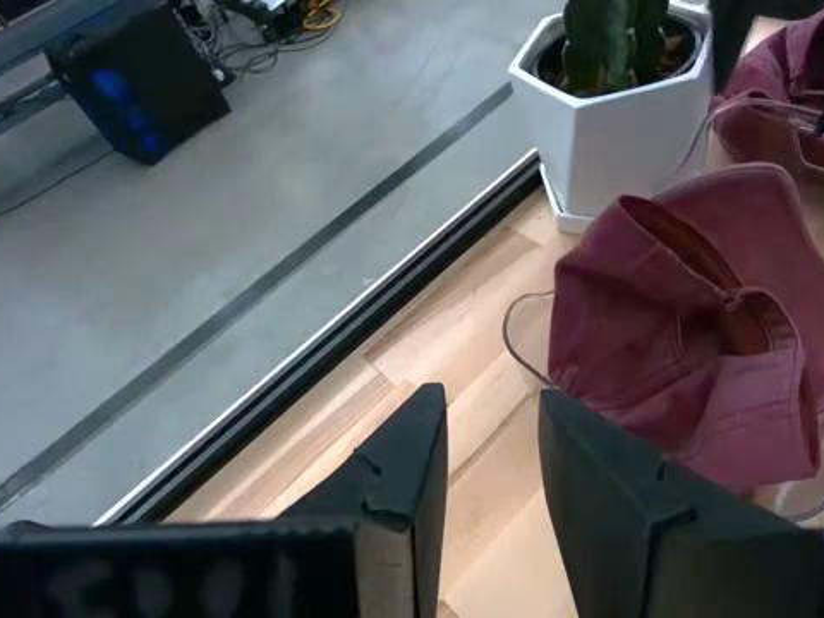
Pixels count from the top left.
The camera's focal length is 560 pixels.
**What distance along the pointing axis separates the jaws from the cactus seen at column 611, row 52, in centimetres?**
About 30.1 centimetres along the axis.

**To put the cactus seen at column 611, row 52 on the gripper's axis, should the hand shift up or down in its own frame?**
You'd move up.

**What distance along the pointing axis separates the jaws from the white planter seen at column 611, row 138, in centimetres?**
About 29.6 centimetres along the axis.

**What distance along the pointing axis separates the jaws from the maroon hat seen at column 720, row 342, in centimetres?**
About 19.0 centimetres along the axis.

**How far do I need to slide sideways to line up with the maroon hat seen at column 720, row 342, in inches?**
About 5.6 inches right, I think.

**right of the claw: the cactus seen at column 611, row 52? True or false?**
true

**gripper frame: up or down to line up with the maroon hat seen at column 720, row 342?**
It's down in the gripper's frame.

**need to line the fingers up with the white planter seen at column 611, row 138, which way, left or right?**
My answer: right.

